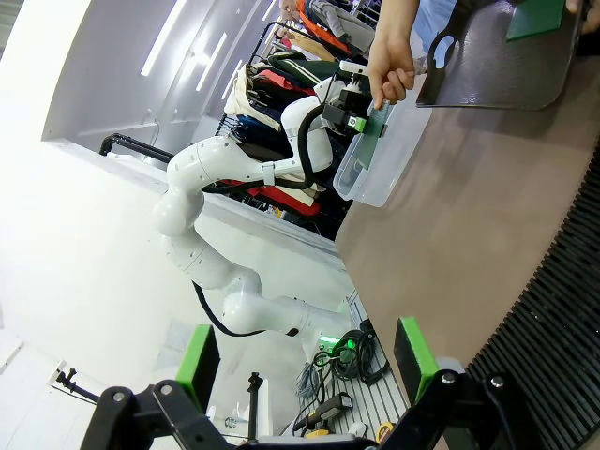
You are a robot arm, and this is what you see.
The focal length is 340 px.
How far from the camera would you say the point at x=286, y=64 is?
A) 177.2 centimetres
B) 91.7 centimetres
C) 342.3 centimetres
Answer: A
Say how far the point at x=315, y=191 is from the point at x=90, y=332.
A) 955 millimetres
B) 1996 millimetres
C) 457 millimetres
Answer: B
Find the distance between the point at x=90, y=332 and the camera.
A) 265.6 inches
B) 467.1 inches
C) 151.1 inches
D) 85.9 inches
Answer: D
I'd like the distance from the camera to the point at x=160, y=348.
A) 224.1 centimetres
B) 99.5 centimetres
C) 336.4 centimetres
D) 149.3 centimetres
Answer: A
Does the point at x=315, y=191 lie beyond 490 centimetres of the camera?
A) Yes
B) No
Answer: B
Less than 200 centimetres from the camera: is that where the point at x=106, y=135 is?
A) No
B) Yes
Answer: A
